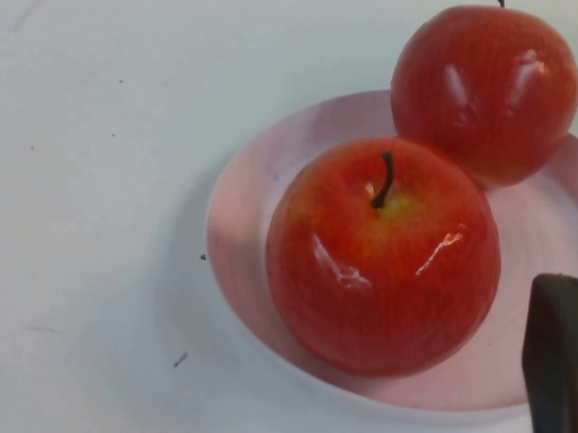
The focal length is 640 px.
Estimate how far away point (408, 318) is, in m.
0.191
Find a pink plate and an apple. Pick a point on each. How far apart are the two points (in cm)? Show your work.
Pink plate: pixel (575, 220), depth ≈ 29.0 cm
Apple: pixel (384, 252), depth ≈ 18.8 cm
Offset in the image plane ≈ 9.3 cm
Depth offset = 29.0 - 18.8 = 10.2 cm
Distance = √(offset in the image plane² + depth offset²) = √(9.3² + 10.2²) = 13.8 cm
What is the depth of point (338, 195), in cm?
19.8
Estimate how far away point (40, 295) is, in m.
0.266
